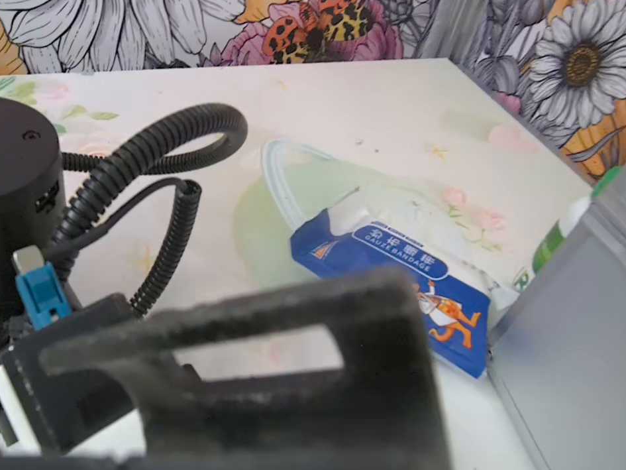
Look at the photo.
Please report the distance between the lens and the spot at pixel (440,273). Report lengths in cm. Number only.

32.8

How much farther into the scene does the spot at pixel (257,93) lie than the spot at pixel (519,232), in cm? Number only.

10.4

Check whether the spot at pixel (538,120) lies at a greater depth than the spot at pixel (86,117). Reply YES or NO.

YES

